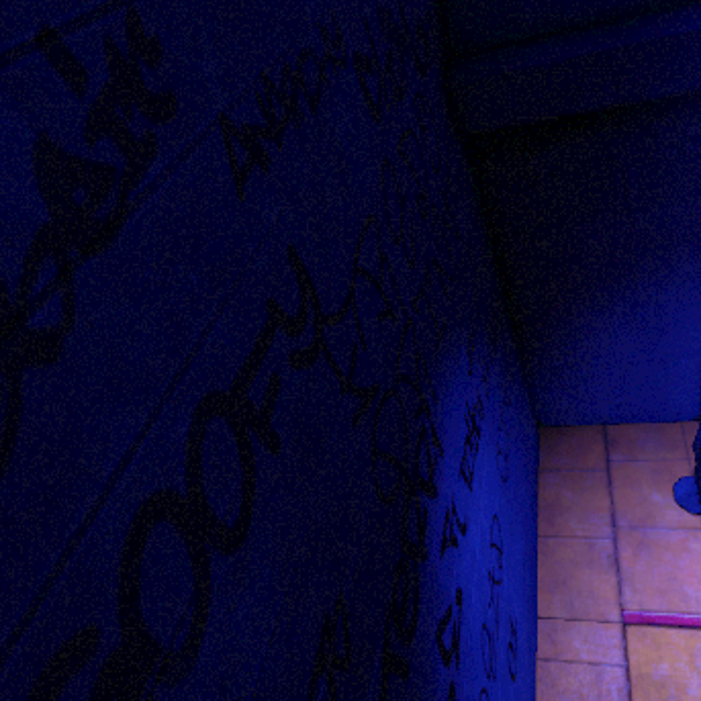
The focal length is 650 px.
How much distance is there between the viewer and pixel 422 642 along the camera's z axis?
2.99m

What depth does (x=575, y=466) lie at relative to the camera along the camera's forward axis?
649cm

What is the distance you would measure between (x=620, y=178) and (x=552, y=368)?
2124 mm

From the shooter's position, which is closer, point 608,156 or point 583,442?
point 608,156

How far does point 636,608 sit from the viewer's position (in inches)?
214

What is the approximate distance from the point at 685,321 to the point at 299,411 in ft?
15.5

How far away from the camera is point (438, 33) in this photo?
4.38 m

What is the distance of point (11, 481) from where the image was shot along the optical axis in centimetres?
114

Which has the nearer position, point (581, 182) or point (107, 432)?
point (107, 432)

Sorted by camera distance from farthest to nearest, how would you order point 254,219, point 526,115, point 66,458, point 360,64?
1. point 526,115
2. point 360,64
3. point 254,219
4. point 66,458

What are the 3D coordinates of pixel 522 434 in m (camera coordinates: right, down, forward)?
(1.52, 0.69, 5.94)

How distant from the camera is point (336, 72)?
8.35ft

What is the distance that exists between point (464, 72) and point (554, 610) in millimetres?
4268

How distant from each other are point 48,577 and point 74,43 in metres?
1.00

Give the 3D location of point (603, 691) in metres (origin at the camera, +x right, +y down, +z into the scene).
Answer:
(1.82, 2.37, 5.12)

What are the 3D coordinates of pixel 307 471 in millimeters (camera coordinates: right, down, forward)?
(-128, 350, 2115)

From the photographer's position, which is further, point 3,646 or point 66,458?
point 66,458

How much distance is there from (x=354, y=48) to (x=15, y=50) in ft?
6.34

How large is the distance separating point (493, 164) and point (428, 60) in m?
1.26

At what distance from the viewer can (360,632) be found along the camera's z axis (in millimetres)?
2411

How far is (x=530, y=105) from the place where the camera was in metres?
4.35

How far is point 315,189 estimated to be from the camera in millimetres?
2294

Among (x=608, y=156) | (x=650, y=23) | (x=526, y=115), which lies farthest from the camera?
(x=608, y=156)
